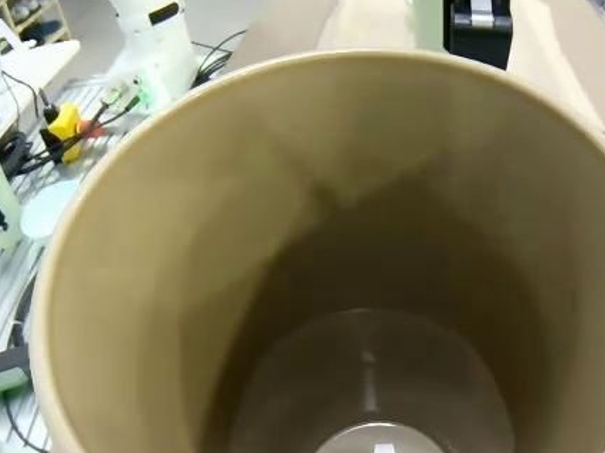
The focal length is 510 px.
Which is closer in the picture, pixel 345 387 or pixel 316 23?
pixel 345 387

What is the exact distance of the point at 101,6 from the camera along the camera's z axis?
369.1cm

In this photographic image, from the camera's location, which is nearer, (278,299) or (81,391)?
(81,391)

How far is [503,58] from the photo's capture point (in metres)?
0.215

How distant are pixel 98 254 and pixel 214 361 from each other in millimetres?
52

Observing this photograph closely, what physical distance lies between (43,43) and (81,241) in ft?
12.007

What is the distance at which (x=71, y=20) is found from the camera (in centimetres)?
360.7

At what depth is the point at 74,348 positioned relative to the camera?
0.082 meters

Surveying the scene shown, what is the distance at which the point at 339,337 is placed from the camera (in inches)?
6.09

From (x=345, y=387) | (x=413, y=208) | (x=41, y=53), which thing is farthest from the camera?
(x=41, y=53)

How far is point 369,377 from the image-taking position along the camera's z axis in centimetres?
15.3

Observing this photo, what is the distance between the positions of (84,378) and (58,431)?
0.017 m

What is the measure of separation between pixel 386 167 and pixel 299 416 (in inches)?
3.13

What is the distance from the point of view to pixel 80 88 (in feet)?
3.476

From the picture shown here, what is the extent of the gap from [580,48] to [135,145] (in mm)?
763

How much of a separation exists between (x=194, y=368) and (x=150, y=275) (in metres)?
0.030

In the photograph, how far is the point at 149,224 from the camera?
0.108m

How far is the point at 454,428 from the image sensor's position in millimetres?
141

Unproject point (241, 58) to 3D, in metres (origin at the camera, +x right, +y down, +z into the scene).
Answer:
(-0.092, -0.246, 0.725)

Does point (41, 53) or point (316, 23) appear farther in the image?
point (41, 53)

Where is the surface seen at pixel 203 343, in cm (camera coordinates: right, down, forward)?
(-2.6, 2.9, 12.8)

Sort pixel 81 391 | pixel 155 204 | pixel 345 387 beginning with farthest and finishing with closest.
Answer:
pixel 345 387 → pixel 155 204 → pixel 81 391

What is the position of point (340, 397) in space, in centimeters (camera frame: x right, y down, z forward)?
(1.1, 5.3, 15.2)
